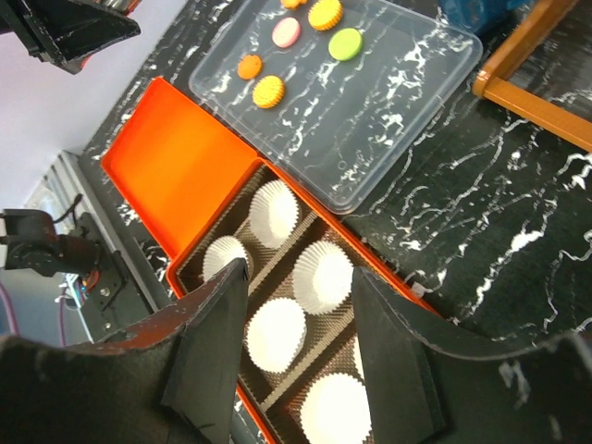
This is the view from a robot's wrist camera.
Which one is less deep in the scene, the spot at (118, 77) or the spot at (339, 183)? -> That would be the spot at (339, 183).
I want to know how far the spot at (434, 248) is from the camera. Give it in centimetres. -> Estimated at 37.0 centimeters.
Compute the depth of the spot at (21, 238) in camera coordinates. Give it in centimetres. -> 49.9 centimeters.
Camera-to-spot at (157, 92) range in centimetres? -> Looks like 66.3 centimeters.
In this picture, how far from the camera is the spot at (426, 265) in centimetres? -> Roughly 37.0 centimeters from the viewpoint.
Camera-to-spot at (544, 117) range in centimetres? -> Maybe 32.7 centimeters.
